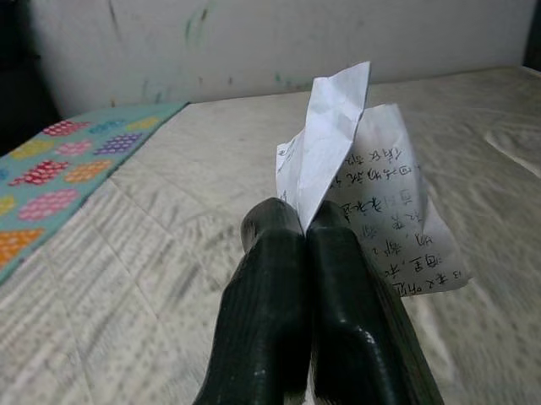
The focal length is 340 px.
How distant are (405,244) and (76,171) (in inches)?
39.33

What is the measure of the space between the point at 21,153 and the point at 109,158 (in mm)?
365

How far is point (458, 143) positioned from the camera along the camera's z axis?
2.514ft

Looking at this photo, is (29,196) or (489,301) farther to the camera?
(29,196)

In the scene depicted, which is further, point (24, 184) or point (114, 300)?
point (24, 184)

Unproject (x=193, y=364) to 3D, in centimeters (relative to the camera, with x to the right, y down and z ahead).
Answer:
(-8.6, 18.7, 39.4)

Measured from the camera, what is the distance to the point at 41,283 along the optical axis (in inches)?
22.01

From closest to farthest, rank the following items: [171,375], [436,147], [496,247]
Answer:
[171,375]
[496,247]
[436,147]

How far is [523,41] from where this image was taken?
3.626ft

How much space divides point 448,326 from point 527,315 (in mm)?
89

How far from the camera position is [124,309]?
1.585 ft

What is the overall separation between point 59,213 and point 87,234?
0.144m

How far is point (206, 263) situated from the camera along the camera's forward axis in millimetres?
537

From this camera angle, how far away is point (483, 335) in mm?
375

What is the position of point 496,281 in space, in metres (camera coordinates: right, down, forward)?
(0.287, 0.102, 0.433)

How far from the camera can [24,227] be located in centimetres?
72.4

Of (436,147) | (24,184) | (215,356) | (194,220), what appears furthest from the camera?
(24,184)

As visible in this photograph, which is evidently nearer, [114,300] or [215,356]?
[215,356]

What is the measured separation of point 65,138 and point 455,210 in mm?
1181

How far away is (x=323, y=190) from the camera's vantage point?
0.086 metres

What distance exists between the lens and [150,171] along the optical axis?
0.866m

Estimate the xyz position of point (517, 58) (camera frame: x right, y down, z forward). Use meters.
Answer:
(0.818, -0.467, 1.132)

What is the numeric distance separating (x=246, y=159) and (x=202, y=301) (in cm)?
44.4
